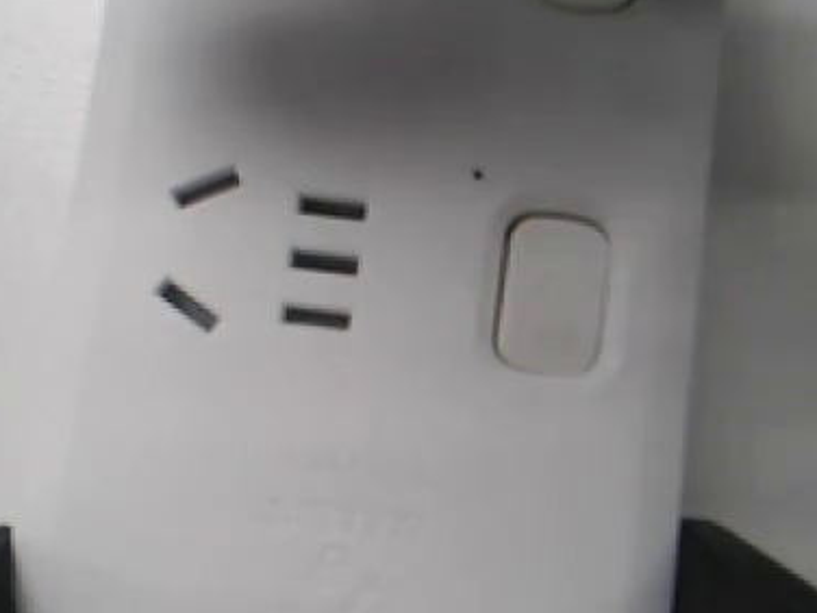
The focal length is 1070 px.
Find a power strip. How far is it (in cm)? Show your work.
Location: (361, 494)
Opposite edges: (76, 260), (691, 353)
Size in pixels = √((691 - 76)² + (353 - 260)²) = 622 px
Real size ≈ 6.4 cm
Depth = focal length · real size / size in pixels = 1070 · 6.4 / 622 = 11.0 cm
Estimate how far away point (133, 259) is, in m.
0.11
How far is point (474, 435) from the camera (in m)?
0.11
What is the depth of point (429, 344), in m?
0.11
